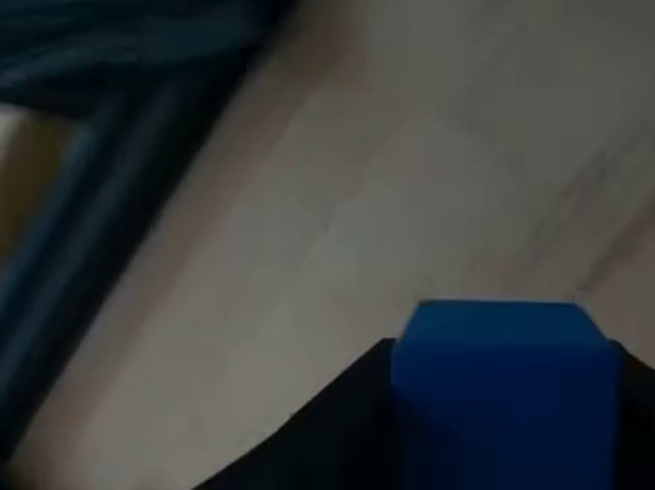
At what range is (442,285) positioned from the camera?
0.481 ft

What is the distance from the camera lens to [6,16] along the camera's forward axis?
145 mm

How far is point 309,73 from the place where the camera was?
0.525ft

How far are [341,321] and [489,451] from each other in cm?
8.2

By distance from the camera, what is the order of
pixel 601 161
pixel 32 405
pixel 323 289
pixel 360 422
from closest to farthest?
pixel 360 422
pixel 601 161
pixel 323 289
pixel 32 405

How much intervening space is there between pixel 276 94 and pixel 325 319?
0.058 meters

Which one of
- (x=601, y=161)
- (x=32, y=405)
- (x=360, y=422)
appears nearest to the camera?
(x=360, y=422)

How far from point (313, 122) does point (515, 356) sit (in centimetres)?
9.7

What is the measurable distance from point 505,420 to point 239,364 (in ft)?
0.345

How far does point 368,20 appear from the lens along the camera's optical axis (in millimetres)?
151

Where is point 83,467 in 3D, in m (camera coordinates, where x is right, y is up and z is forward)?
(-0.071, -0.067, 0.202)

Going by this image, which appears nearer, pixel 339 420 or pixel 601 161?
pixel 339 420

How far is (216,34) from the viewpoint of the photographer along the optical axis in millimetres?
160

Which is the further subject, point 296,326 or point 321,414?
point 296,326

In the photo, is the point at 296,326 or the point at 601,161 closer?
the point at 601,161

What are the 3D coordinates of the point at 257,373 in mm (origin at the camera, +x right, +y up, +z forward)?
(-18, -34, 170)

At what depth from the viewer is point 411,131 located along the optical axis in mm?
147

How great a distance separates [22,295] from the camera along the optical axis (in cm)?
19.5

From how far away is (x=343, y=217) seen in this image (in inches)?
6.17

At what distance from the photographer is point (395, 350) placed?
82mm

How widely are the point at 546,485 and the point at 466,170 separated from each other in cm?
8.0

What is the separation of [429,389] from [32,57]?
0.124 meters

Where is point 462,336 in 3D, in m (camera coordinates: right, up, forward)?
(0.018, -0.013, 0.084)
